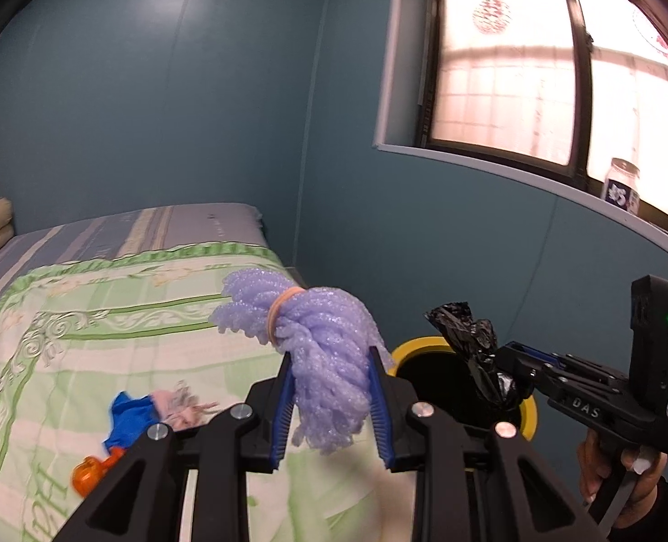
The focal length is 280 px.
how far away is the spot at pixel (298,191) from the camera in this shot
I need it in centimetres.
171.4 centimetres
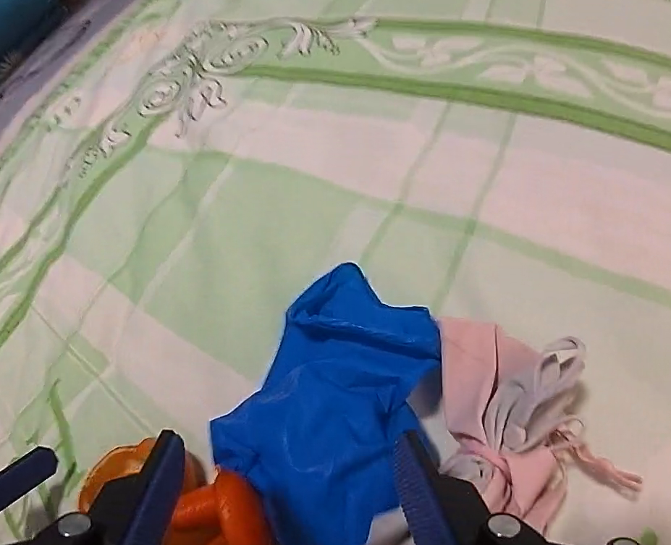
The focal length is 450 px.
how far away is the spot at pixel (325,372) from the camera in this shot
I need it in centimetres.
17.0 centimetres
